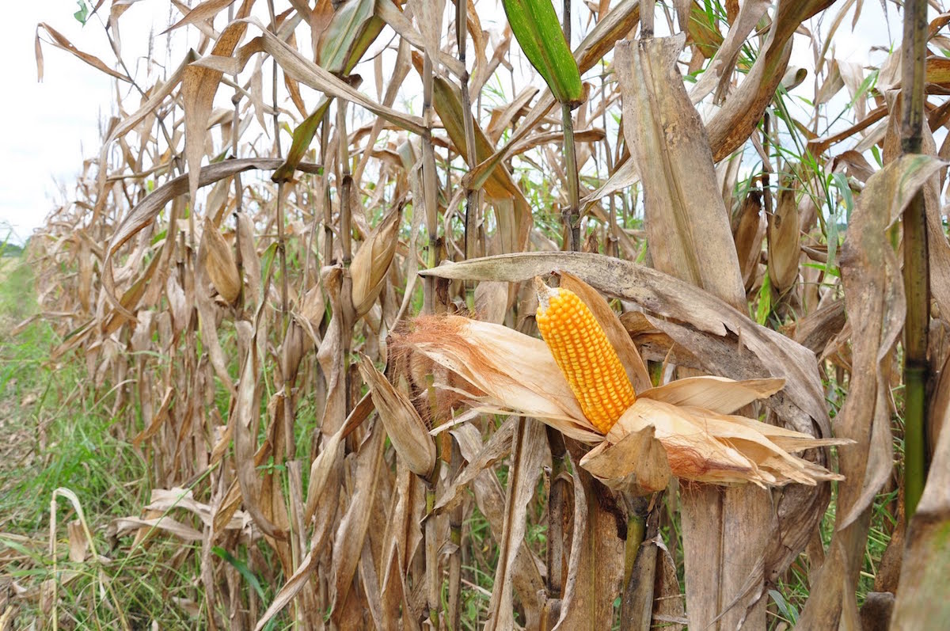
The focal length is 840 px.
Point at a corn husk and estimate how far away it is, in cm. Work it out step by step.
Location: (641, 427)
Endpoints: (394, 340), (839, 477)
Apparent size = sqrt((839 - 394)**2 + (477 - 340)**2) = 466 px
Actual size ~ 38.9 cm
Distance = focal length * actual size / apparent size = 840 * 38.9 / 466 = 70.1 cm
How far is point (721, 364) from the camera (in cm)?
72.8
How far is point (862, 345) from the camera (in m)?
0.663
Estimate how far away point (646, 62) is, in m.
0.733
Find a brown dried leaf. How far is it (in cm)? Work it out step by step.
Location: (675, 170)
Endpoints: (637, 41), (732, 305)
Apparent size = sqrt((732 - 637)**2 + (305 - 41)**2) = 281 px
Actual size ~ 24.4 cm
Distance = focal length * actual size / apparent size = 840 * 24.4 / 281 = 72.9 cm
